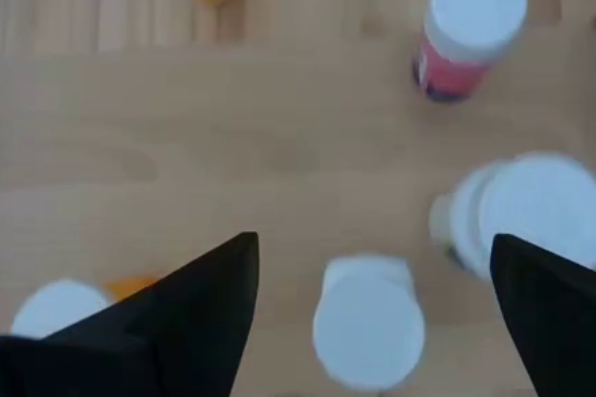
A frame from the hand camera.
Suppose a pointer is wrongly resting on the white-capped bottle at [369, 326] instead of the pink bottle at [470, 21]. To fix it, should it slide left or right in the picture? right
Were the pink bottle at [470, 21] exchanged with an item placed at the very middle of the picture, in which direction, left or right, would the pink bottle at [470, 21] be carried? left
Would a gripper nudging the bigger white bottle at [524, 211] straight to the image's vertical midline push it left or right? left
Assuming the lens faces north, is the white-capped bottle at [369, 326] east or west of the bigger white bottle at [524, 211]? west
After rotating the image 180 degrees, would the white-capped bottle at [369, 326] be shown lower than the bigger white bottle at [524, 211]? no
